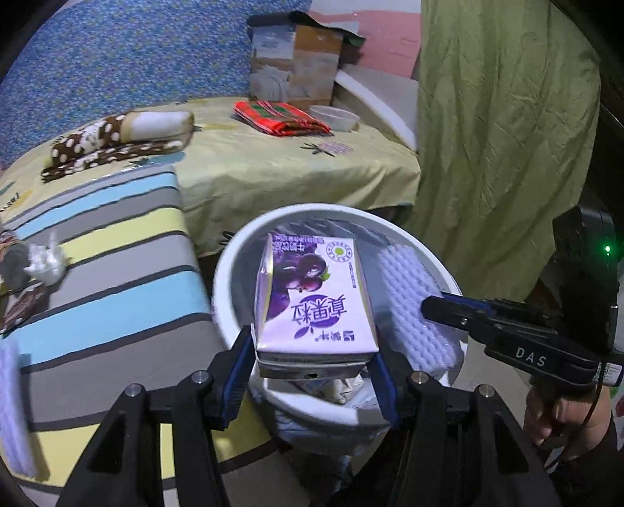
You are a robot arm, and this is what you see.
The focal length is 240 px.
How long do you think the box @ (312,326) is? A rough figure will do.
Around 7cm long.
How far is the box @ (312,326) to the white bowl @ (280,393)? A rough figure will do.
Just about 7cm.
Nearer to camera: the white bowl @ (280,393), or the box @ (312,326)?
The box is closer to the camera.
